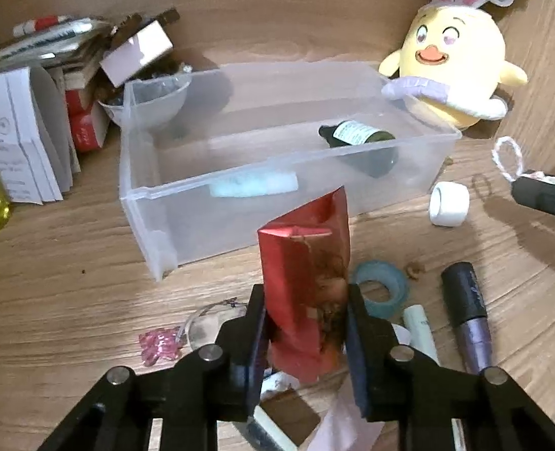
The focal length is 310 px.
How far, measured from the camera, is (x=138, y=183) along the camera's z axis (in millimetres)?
178

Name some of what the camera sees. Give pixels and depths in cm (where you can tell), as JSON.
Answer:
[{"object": "clear bin", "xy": [186, 197]}, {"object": "pale tube", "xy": [255, 183], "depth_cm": 17.9}]

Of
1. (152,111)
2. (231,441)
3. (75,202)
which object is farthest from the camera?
(152,111)

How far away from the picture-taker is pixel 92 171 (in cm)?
27.7

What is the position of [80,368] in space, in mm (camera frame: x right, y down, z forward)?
(-127, 91, 154)

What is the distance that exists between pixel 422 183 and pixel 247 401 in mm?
251

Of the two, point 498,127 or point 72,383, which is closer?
point 72,383

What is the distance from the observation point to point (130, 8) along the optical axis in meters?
0.268

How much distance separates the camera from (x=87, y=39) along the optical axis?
0.202 meters

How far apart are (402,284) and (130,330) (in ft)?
0.593

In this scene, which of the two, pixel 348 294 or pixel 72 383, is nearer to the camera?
pixel 348 294

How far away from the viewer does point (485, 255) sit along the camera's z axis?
0.231 metres

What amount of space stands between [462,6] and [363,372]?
0.426m

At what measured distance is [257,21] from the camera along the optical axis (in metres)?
0.329

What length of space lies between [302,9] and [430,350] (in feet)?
1.298

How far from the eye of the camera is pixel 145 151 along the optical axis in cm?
26.2

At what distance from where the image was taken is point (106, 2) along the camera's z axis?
25.0cm

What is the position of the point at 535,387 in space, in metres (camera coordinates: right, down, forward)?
(0.185, 0.123, 0.146)
